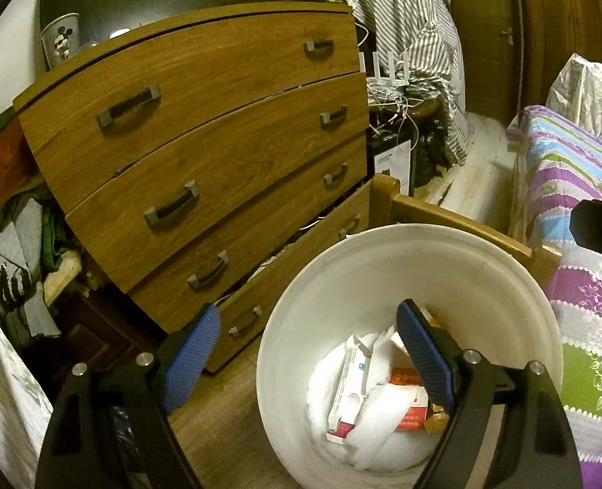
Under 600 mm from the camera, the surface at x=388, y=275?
yep

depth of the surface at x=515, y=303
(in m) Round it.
0.17 m

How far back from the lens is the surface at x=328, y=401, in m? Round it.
0.26 m

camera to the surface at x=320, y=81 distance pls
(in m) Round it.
0.52 m

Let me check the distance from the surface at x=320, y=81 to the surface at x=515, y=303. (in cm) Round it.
58 cm

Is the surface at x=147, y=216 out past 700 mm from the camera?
nope

